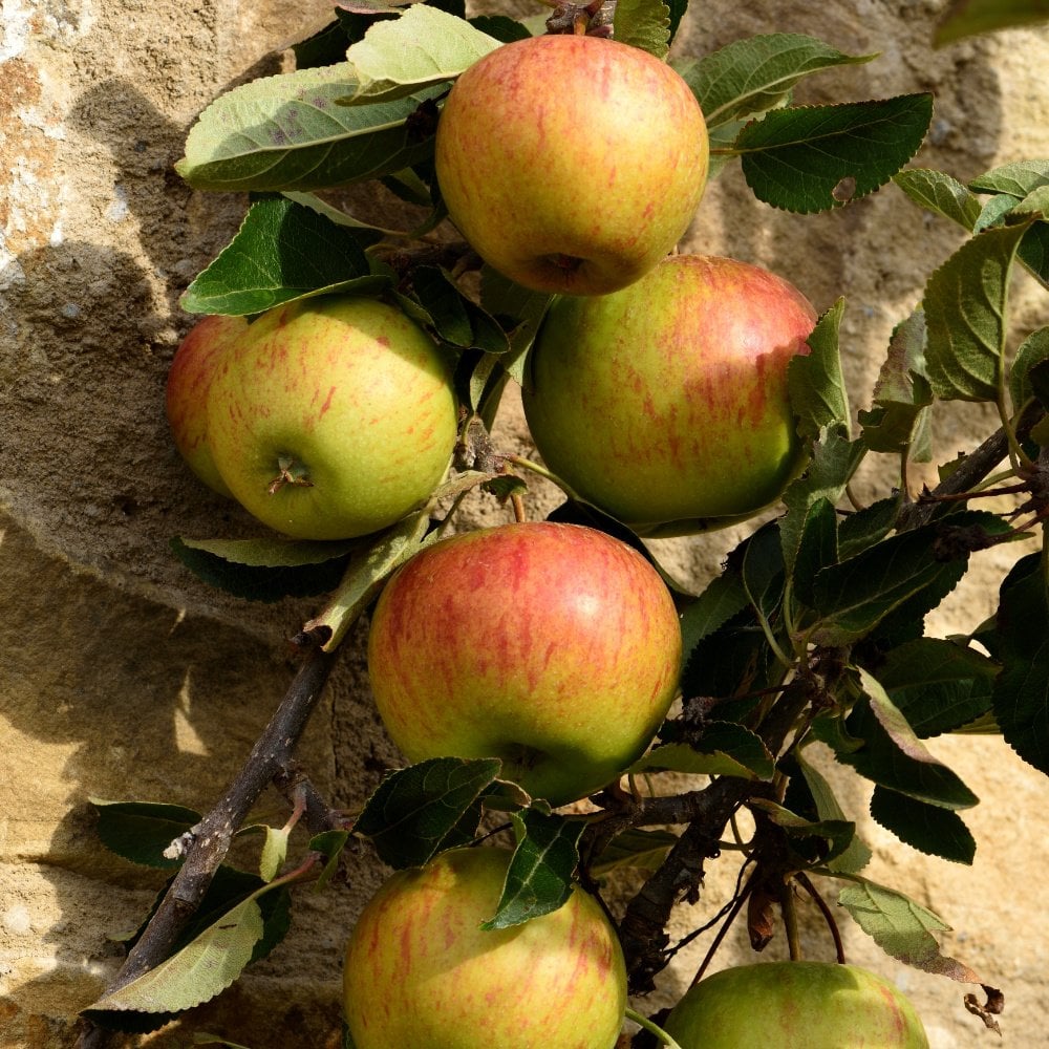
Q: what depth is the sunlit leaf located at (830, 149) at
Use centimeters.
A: 53.6cm
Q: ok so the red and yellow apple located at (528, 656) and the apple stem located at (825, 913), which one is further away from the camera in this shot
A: the apple stem
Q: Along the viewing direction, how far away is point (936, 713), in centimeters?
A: 51.6cm
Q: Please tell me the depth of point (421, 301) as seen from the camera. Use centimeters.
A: 50.6cm
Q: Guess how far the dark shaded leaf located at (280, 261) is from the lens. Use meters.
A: 0.491m
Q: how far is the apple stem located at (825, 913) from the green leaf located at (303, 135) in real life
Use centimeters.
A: 24.6cm
